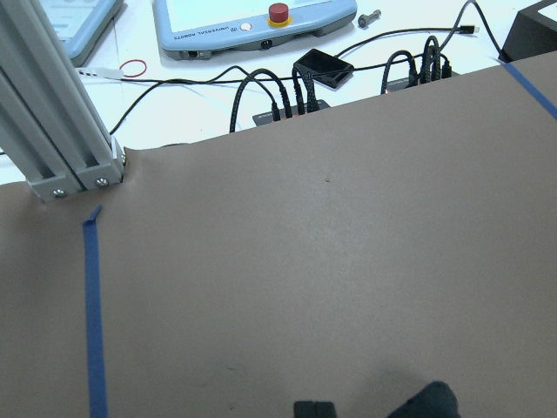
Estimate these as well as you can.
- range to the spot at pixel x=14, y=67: 231 millimeters
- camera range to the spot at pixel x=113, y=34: 648 millimeters
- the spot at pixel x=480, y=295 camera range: 261 millimeters
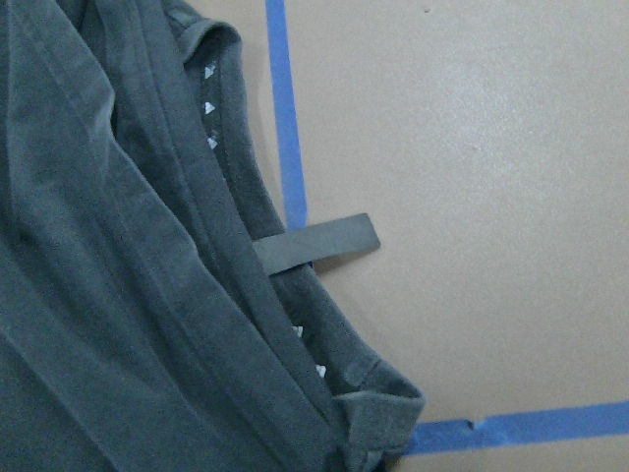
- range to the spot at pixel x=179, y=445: 167 millimeters
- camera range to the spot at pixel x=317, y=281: 179 millimeters
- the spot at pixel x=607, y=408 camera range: 150 millimeters
